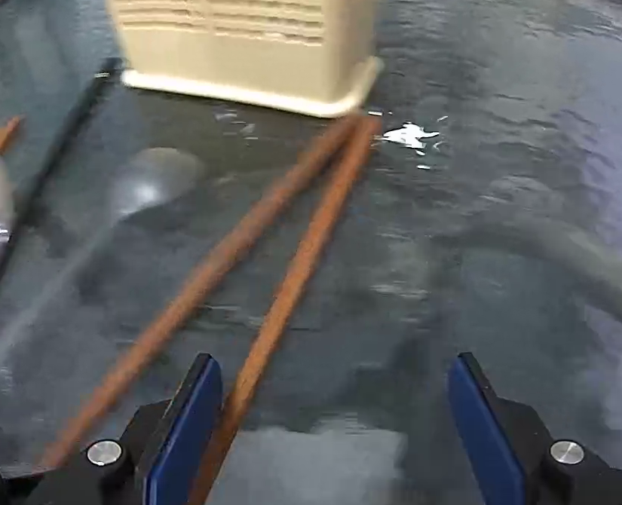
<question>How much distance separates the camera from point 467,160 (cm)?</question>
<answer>18.7</answer>
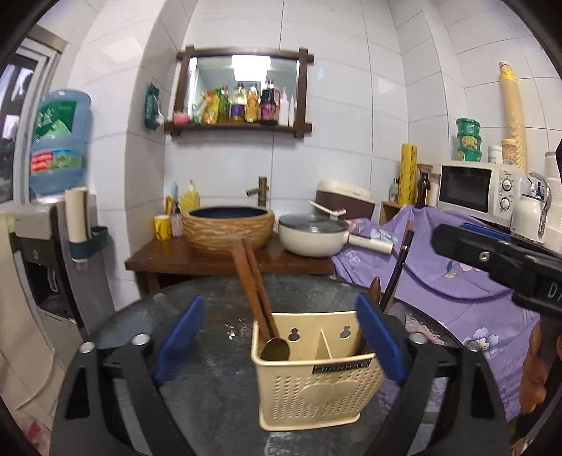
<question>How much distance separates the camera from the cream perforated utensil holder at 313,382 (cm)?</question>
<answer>15.7</answer>
